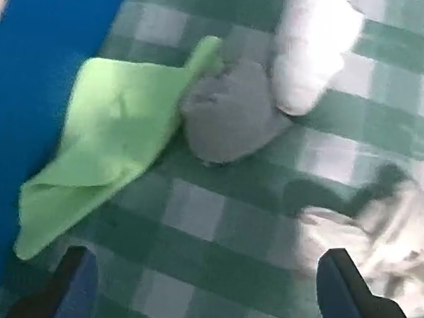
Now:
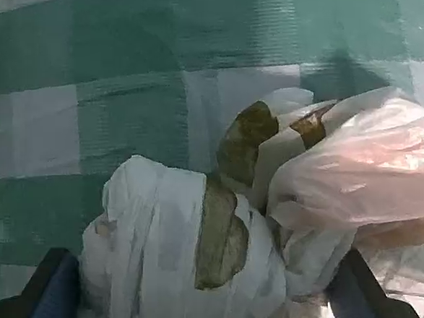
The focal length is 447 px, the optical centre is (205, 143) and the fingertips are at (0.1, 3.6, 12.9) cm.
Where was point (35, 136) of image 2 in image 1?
[329, 159]
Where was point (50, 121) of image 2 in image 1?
[340, 155]
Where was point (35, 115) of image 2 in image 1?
[333, 149]
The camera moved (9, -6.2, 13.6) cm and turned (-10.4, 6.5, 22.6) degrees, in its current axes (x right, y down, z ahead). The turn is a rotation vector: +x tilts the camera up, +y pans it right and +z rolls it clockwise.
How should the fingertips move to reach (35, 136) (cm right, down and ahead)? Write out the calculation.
Match in image 1: (329, 159)
Lens distortion: noticeable, but triangulation still works here
Corrected for the turn = (329, 159) rotated by (10.4, -6.5, -22.6) degrees = (260, 41)
Shift in x = 260 - 35 = 225 px
Pixels from centre = 260 - 205 = 55 px
Depth = (focal length · move right - pixels from centre · move ahead) / shift = (447 · 9 - 55 · 13.6) / 225 = (4023 - 748) / 225 = 3275 / 225 = 14.6 cm
Right of the camera ≈ -5.8 cm
Down from the camera ≈ -0.3 cm
Offset = (right, down, depth) - fingertips = (-5.8, -0.3, 14.6) - (0.1, 3.6, 12.9) = (-5.9, -3.9, 1.7) cm
If I closed now, would that point be between the fingertips? no
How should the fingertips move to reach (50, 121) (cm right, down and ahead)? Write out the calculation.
Match in image 1: (340, 155)
Lens distortion: small
Corrected for the turn = (340, 155) rotated by (10.4, -6.5, -22.6) degrees = (268, 33)
Shift in x = 268 - 50 = 218 px
Pixels from centre = 268 - 205 = 63 px
Depth = (focal length · move right - pixels from centre · move ahead) / shift = (447 · 9 - 63 · 13.6) / 218 = (4023 - 856.8) / 218 = 3166.2 / 218 = 14.5 cm
Right of the camera ≈ -5.3 cm
Down from the camera ≈ -0.8 cm
Offset = (right, down, depth) - fingertips = (-5.3, -0.8, 14.5) - (0.1, 3.6, 12.9) = (-5.4, -4.4, 1.6) cm
If I closed now, would that point be between the fingertips? no
